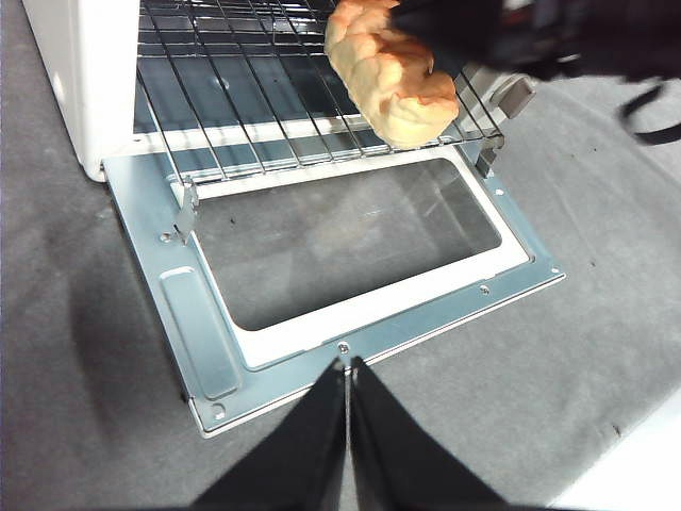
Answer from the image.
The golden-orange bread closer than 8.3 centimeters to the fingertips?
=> No.
